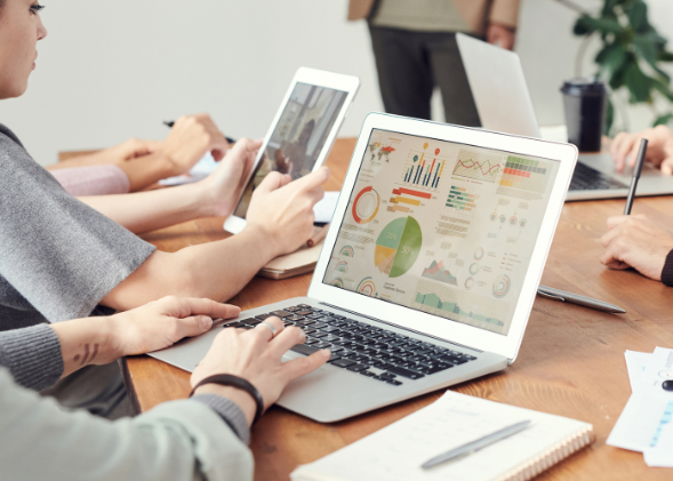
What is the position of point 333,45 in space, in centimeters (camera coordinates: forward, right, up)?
(347, -2, 107)

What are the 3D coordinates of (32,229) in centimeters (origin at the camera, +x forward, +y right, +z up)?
(76, -37, 1)

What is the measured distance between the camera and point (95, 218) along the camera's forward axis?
2.62 feet

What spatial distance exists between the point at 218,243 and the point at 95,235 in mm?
190

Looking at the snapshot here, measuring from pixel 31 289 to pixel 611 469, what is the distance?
0.66m

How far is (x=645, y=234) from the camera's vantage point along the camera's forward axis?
0.97 meters

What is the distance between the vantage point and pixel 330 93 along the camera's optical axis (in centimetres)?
110

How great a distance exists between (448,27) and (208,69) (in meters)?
1.27

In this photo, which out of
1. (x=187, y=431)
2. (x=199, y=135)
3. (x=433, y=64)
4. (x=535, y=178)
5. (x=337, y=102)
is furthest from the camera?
(x=433, y=64)

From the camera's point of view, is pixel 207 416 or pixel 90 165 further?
pixel 90 165

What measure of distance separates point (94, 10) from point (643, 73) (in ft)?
8.86

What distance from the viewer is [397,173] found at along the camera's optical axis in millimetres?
819

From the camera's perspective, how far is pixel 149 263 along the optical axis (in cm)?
83

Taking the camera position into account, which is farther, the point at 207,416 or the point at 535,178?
the point at 535,178

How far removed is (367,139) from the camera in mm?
853

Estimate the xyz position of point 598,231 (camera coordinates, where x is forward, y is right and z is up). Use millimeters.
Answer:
(1135, 470, 16)

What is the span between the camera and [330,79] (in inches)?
43.7

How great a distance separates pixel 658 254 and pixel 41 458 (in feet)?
2.78

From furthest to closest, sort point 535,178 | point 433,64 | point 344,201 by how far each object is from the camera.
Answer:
point 433,64 → point 344,201 → point 535,178

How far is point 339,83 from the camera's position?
1090 millimetres

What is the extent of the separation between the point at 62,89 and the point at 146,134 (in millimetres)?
449

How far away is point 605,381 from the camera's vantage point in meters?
0.66
